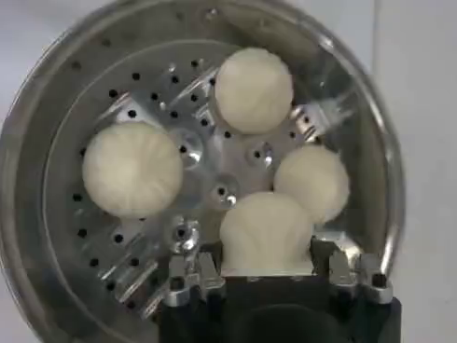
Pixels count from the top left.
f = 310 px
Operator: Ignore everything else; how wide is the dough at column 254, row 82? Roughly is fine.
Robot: 7 cm
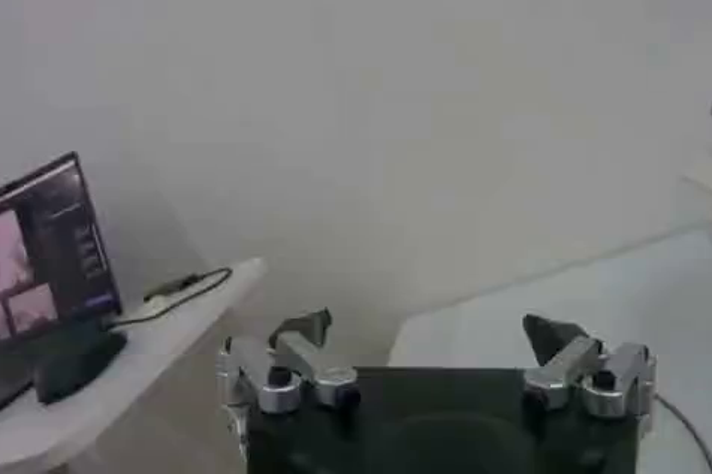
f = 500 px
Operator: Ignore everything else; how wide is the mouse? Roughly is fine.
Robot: 4 cm
